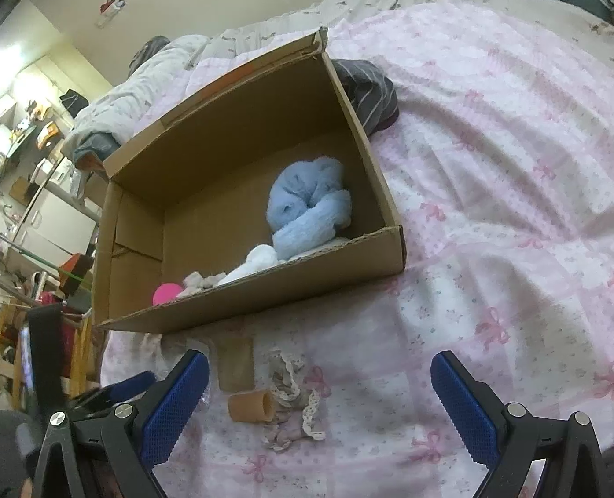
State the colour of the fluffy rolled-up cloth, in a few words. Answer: Light blue
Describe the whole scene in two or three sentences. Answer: An open cardboard box sits on a pale sheet with a pink floral and bow pattern, holding a fluffy blue cloth and a few small soft items. Some small brown and beige objects lie on the sheet in front of it, between two black gripper fingers with blue pads. A cluttered room is visible in the background on the left.
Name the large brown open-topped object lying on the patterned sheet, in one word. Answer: Box
Estimate the true distance between the dark striped garment at (x=368, y=91) and the spot at (x=190, y=80). Answer: The distance from the dark striped garment at (x=368, y=91) to the spot at (x=190, y=80) is 68.0 cm.
What's the 3D distance the spot at (x=355, y=492) to the scrunchie at (x=292, y=399)? Answer: A string stretched from the spot at (x=355, y=492) to the scrunchie at (x=292, y=399) would measure 8.1 cm.
Which is farther out, the scrunchie at (x=292, y=399) or the dark striped garment at (x=368, y=91)? Answer: Comparing the scrunchie at (x=292, y=399) with the dark striped garment at (x=368, y=91), the object at greater depth is the dark striped garment.
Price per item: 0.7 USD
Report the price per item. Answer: 0.7 USD
